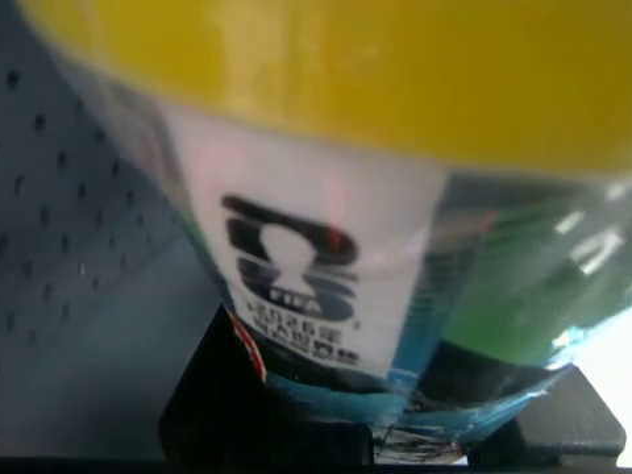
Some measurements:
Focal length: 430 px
the depth at the spot at pixel (65, 321)?
Answer: The depth is 30 cm.
What's the camera's distance to the spot at pixel (3, 58)?
Answer: The spot at pixel (3, 58) sits about 21 cm away.
Of the spot at pixel (63, 192) and the spot at pixel (7, 70), which lies nearer to the camera?
Answer: I'd say the spot at pixel (7, 70).
